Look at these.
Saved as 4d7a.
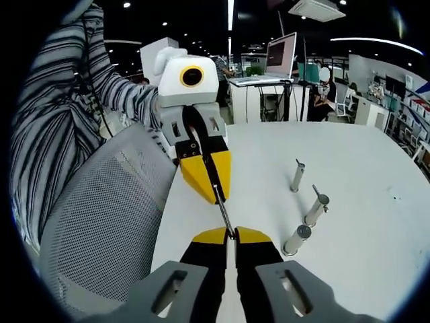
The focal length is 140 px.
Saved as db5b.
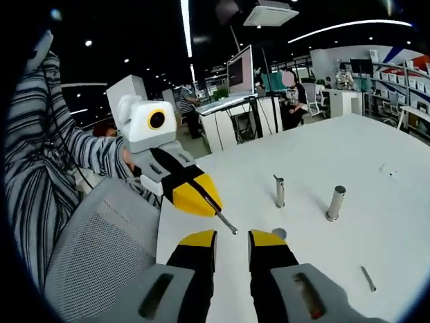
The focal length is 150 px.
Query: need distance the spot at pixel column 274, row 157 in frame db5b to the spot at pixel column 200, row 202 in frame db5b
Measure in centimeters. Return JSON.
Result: {"estimate_cm": 34.7}
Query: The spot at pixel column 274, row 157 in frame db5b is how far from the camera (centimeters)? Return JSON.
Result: {"estimate_cm": 42.2}
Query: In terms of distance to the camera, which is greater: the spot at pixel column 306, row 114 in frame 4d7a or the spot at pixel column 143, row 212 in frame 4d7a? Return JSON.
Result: {"estimate": "spot at pixel column 306, row 114 in frame 4d7a"}
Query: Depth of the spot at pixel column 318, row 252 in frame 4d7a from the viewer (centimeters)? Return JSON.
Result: {"estimate_cm": 15.3}
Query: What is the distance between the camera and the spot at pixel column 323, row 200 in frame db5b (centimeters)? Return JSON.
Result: {"estimate_cm": 22.3}
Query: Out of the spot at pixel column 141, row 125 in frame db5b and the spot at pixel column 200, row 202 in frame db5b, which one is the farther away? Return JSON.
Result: {"estimate": "spot at pixel column 141, row 125 in frame db5b"}
